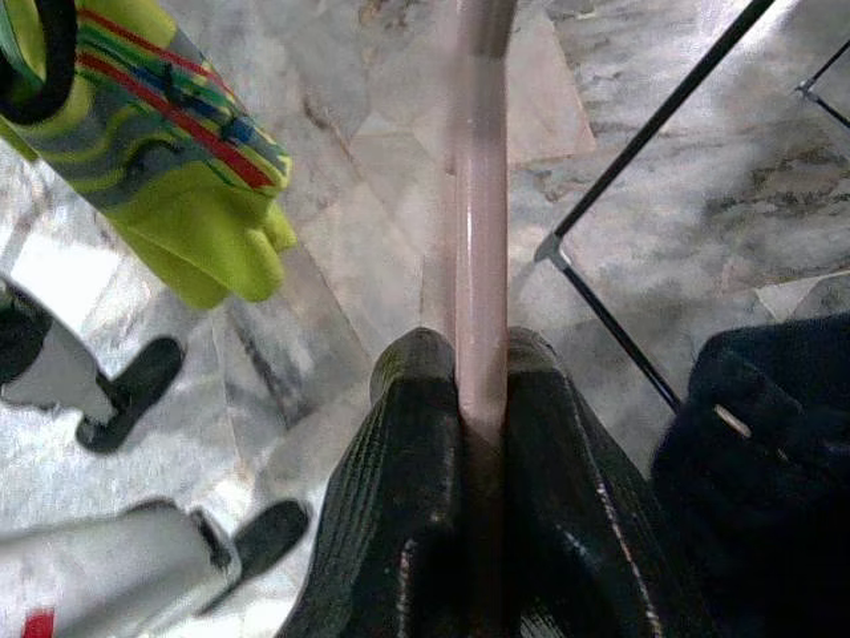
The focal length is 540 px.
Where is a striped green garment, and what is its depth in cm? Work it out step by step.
Location: (171, 148)
Opposite edges: (88, 202), (210, 64)
Apparent size = sqrt((210 - 88)^2 + (202 - 64)^2) = 184 px
True size: about 11.0 cm
Distance from the camera = focal length * true size / apparent size = 540 * 11.0 / 184 = 32.3 cm
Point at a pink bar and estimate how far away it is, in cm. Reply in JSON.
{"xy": [478, 201], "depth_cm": 7.0}
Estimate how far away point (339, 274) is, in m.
0.81
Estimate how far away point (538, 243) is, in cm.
82.5
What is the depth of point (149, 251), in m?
0.37
